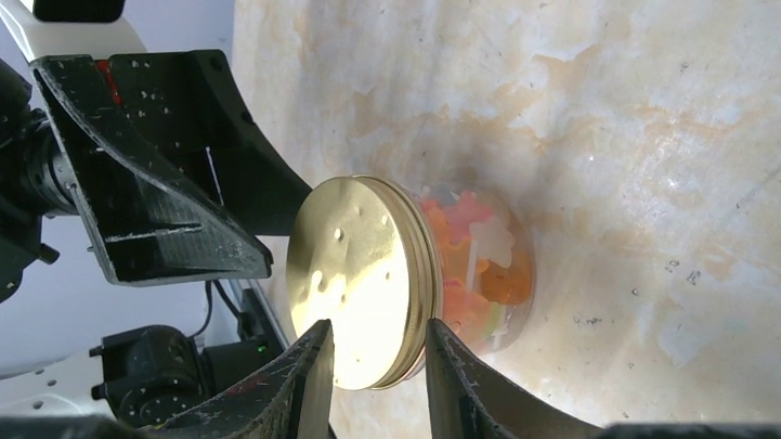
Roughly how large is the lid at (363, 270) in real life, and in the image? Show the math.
Real span: about 7.7 cm
Opposite edges: (363, 176), (363, 388)
Span in pixels = 388 - 176 = 212 px
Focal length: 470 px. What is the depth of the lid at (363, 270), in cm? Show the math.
Depth = focal length * real span / span in pixels = 470 * 7.7 / 212 = 17.1 cm
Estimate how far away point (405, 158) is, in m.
0.260
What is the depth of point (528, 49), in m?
0.182
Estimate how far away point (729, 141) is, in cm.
12.7
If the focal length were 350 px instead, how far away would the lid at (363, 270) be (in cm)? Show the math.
Depth = focal length * real span / span in pixels = 350 * 7.7 / 212 = 12.7 cm
